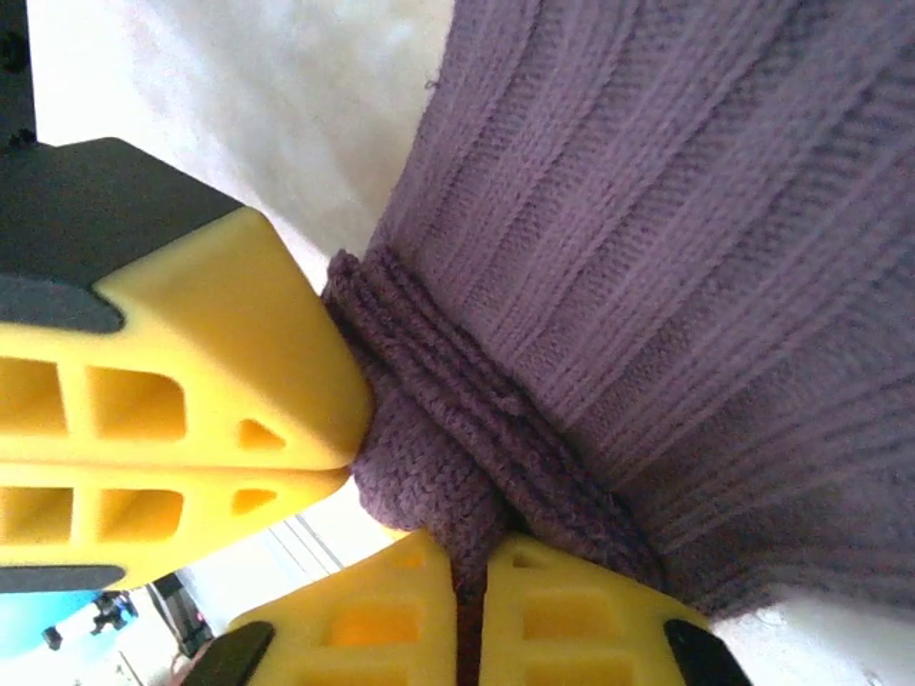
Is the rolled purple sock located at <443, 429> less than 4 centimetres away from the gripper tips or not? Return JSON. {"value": true}
